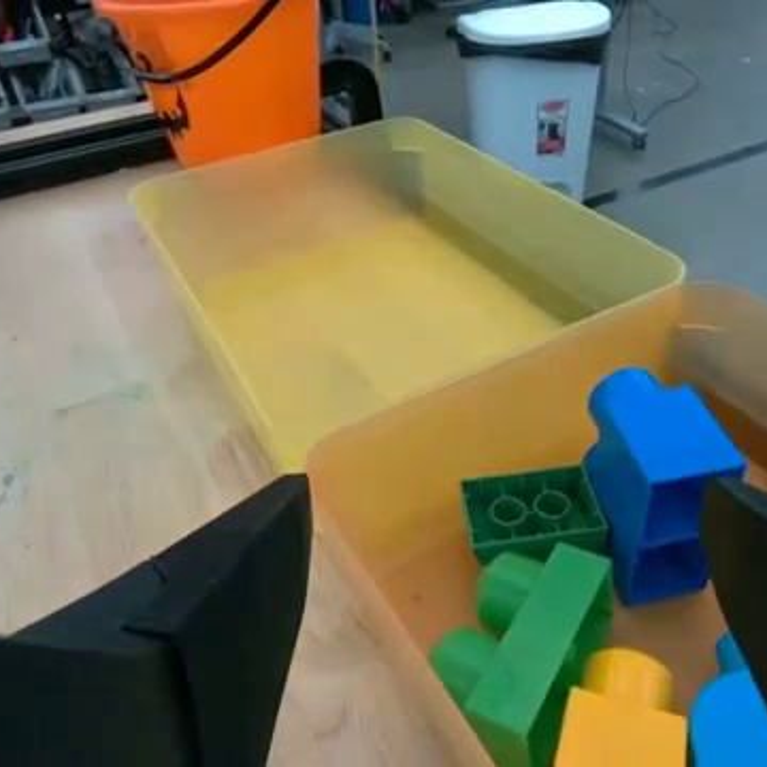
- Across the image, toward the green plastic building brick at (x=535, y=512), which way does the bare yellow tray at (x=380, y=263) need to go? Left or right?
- right
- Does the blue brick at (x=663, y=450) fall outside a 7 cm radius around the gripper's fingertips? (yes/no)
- yes
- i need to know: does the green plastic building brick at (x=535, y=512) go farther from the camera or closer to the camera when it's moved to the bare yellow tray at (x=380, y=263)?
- farther
